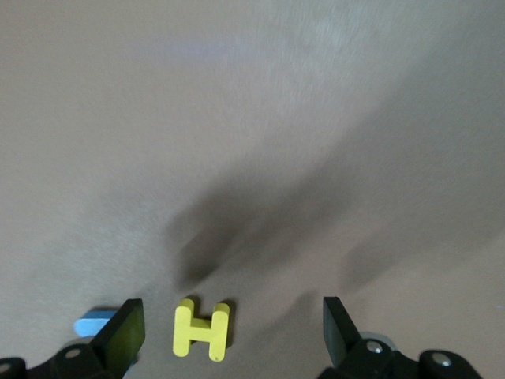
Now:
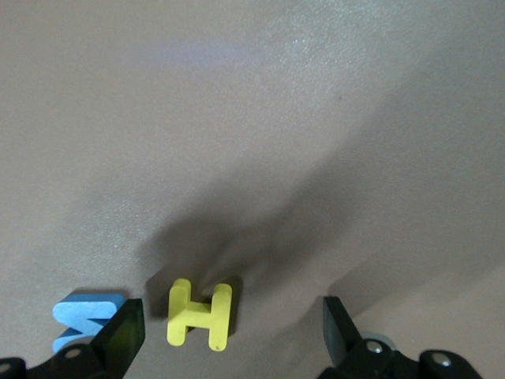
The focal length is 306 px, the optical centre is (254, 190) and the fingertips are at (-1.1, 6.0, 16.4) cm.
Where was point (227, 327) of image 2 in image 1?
[225, 340]
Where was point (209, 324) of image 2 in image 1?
[209, 338]
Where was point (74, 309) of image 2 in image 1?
[94, 325]
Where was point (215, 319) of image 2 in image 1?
[214, 334]
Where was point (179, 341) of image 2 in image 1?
[183, 352]
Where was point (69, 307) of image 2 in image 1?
[89, 323]
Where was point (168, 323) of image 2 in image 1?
[174, 337]
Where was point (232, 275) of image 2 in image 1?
[230, 295]
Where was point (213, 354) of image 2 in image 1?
[212, 364]
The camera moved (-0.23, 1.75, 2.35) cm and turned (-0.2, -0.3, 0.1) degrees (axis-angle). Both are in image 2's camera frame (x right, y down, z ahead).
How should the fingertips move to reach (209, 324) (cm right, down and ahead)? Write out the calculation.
Match in image 1: (209, 338)
Lens distortion: small
With the camera's turn undone = (209, 338) rotated by (0.2, 0.3, -0.1) degrees = (211, 337)
Shift in y = 337 - 324 = 13 px
Pixels from centre = 337 - 190 = 147 px
Depth = (focal length · move down - pixels from centre · move ahead) / shift = (306 · 1.75 - 147 · 2.35) / 13 = (535.5 - 345.45) / 13 = 190.05 / 13 = 14.6 cm
Right of the camera = (x - centre x) · depth / focal length = (209 - 254) · 14.6 / 306 = -2.1 cm
Down from the camera = (y - centre y) · depth / focal length = (324 - 190) · 14.6 / 306 = 6.4 cm
Offset = (right, down, depth) - fingertips = (-2.1, 6.4, 14.6) - (-1.1, 6.0, 16.4) = (-1.0, 0.4, -1.8) cm
Between the fingers? yes
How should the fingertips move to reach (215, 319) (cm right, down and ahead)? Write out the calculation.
Match in image 1: (214, 334)
Lens distortion: small
With the camera's turn undone = (214, 334) rotated by (0.2, 0.3, -0.1) degrees = (216, 333)
Shift in y = 333 - 319 = 14 px
Pixels from centre = 333 - 190 = 143 px
Depth = (focal length · move down - pixels from centre · move ahead) / shift = (306 · 1.75 - 143 · 2.35) / 14 = (535.5 - 336.05) / 14 = 199.45 / 14 = 14.2 cm
Right of the camera = (x - centre x) · depth / focal length = (215 - 254) · 14.2 / 306 = -1.8 cm
Down from the camera = (y - centre y) · depth / focal length = (319 - 190) · 14.2 / 306 = 6.0 cm
Offset = (right, down, depth) - fingertips = (-1.8, 6.0, 14.2) - (-1.1, 6.0, 16.4) = (-0.7, 0.0, -2.2) cm
Between the fingers? yes
